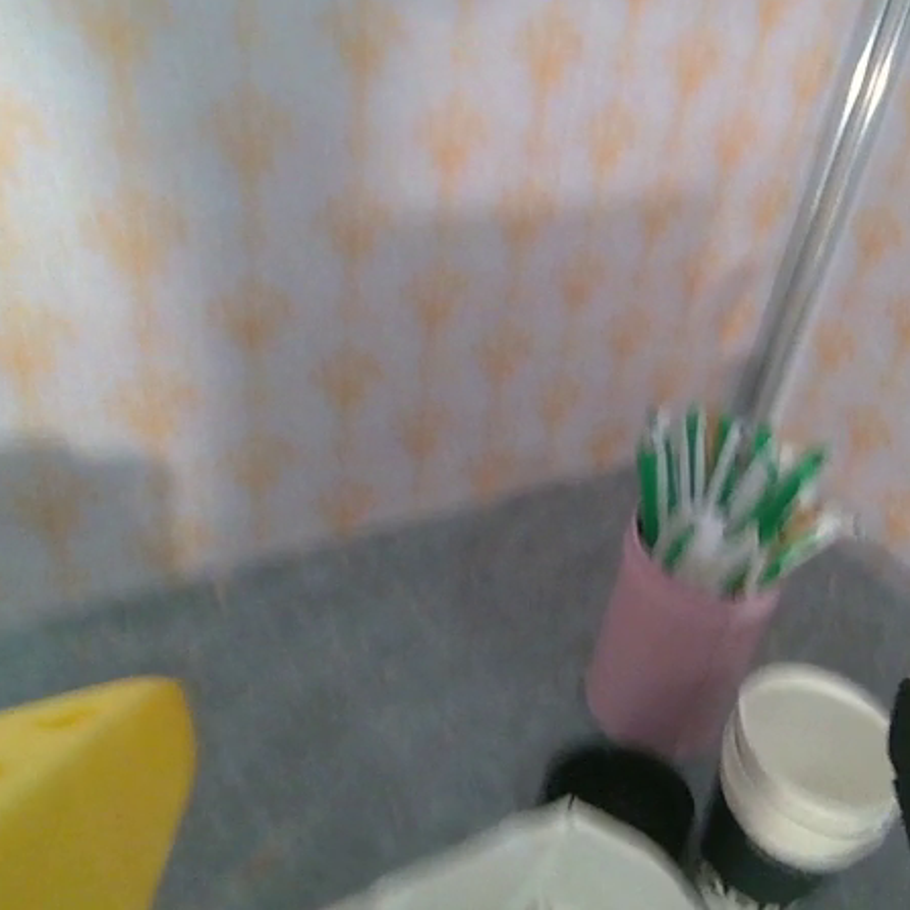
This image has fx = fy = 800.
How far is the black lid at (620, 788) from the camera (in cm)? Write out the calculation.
Actual size ≈ 8.9 cm
Opposite edges: (554, 760), (692, 820)
Size in pixels = √((692 - 554)² + (820 - 760)²) = 150 px
Depth = focal length × actual size / size in pixels = 800 × 8.9 / 150 = 47.5 cm
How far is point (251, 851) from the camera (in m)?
0.461
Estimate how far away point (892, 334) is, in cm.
78.7
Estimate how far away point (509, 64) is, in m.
0.565
